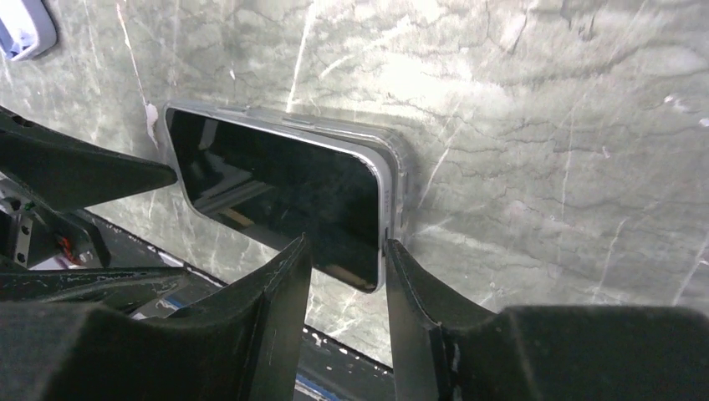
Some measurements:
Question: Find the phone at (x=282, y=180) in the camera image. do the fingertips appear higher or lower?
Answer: lower

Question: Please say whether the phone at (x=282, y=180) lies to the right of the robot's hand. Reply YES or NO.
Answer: NO

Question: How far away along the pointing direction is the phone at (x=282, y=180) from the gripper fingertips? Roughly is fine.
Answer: 4 cm

